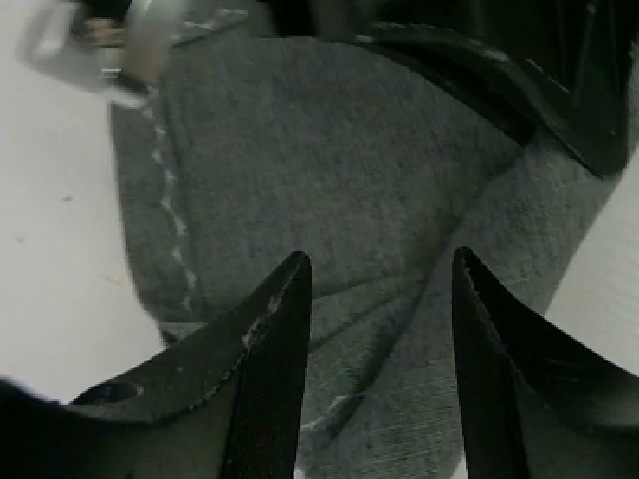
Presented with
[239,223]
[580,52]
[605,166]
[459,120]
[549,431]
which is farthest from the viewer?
[239,223]

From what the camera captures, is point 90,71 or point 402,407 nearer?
point 90,71

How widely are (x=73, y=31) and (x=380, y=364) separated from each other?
16.1 centimetres

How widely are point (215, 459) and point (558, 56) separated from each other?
0.155 meters

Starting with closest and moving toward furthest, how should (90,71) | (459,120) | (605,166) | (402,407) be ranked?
(90,71), (605,166), (402,407), (459,120)

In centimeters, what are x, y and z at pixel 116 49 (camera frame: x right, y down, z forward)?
(-4.0, -3.7, 13.4)

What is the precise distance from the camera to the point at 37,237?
0.319 meters

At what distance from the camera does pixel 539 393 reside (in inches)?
3.03

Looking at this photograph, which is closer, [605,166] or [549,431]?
[549,431]

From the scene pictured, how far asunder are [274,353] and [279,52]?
0.214 meters

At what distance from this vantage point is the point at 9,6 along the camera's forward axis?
35.8 cm

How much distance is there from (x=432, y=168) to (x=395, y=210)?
0.84 inches

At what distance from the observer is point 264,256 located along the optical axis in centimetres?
27.8

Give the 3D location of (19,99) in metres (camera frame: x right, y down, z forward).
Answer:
(-0.146, -0.069, 0.341)

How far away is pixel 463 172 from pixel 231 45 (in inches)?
4.85

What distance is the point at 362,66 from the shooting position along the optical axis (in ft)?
0.915

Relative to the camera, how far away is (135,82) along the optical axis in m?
0.138

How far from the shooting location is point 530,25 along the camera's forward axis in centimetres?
17.5

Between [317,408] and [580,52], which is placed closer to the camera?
[580,52]

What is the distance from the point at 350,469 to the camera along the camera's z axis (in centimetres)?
23.5

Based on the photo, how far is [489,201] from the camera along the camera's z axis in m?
0.236

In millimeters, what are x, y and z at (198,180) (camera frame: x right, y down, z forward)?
(-51, -26, 295)

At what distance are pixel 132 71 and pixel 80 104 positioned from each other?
0.206 m
